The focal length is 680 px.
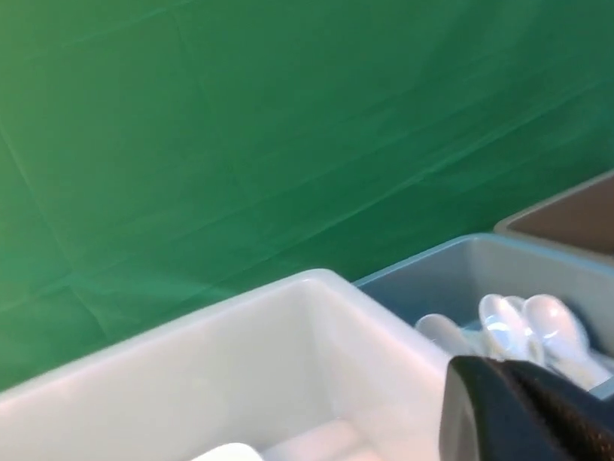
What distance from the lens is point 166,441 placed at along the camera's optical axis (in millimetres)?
610

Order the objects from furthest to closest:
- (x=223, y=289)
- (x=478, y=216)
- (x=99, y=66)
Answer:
(x=478, y=216)
(x=223, y=289)
(x=99, y=66)

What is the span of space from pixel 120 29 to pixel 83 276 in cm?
22.5

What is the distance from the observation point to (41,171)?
22.73 inches

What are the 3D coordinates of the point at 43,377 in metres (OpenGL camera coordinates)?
(-0.233, -0.130, -0.585)

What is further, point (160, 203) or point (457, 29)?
point (457, 29)

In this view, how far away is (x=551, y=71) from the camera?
0.804m

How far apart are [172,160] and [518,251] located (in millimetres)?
362

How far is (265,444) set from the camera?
2.108ft

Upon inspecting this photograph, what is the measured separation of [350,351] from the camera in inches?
23.13

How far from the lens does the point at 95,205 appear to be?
60.3 centimetres

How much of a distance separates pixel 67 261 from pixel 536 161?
53.8 cm

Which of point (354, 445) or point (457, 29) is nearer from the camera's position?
point (354, 445)

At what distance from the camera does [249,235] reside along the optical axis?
67.6cm

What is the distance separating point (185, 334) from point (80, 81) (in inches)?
9.53

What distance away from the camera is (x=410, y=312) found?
0.748m

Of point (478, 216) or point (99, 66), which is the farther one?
point (478, 216)

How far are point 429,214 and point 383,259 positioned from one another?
0.240ft

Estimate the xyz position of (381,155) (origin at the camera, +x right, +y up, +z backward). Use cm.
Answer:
(7.8, 7.9, -72.6)

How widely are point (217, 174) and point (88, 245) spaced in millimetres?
139

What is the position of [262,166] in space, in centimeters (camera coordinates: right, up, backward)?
(-4.3, 6.4, -66.9)

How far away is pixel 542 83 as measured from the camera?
0.801m

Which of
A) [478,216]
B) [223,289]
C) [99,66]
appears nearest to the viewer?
[99,66]
